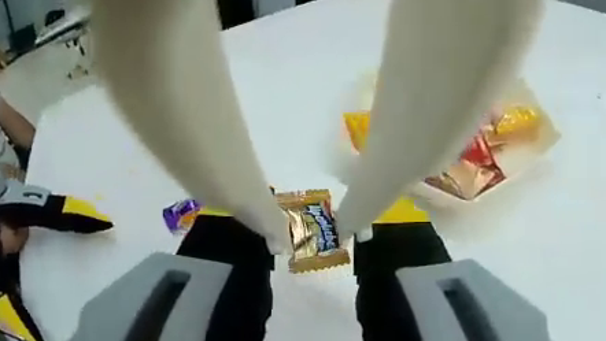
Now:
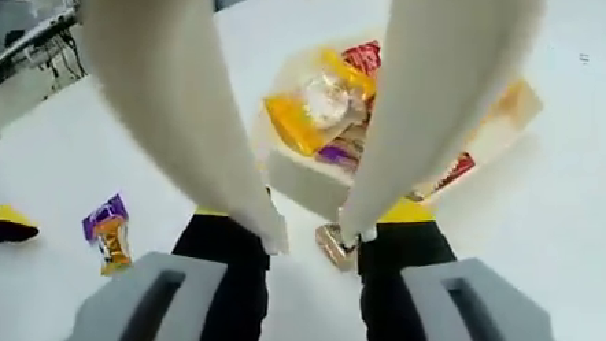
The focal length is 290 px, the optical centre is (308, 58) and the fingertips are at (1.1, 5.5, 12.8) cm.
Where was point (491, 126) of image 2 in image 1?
[512, 153]
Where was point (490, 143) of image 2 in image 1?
[511, 168]
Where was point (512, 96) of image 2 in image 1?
[533, 128]
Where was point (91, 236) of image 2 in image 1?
[174, 225]
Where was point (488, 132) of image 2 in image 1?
[509, 158]
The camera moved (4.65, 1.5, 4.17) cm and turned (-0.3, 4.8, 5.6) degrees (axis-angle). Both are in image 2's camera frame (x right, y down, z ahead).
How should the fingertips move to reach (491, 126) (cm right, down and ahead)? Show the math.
Same point in image 1: (512, 153)
Lens distortion: too large to triangulate
Depth by eye ~ 16.9 cm
Right of the camera ~ 12.8 cm
Down from the camera ~ 4.8 cm
From the fingertips = (right, down, depth) - fingertips = (12.8, 4.8, 16.9) - (1.1, 5.5, 12.8) = (11.7, -0.7, 4.1) cm
Between the fingers? no
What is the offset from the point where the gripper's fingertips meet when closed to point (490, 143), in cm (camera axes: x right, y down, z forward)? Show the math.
Same point in image 1: (511, 168)
Lens distortion: too large to triangulate
Depth by eye ~ 16.3 cm
Right of the camera ~ 12.4 cm
Down from the camera ~ 5.8 cm
From the fingertips = (right, down, depth) - fingertips = (12.4, 5.8, 16.3) - (1.1, 5.5, 12.8) = (11.3, 0.3, 3.5) cm
Between the fingers? no
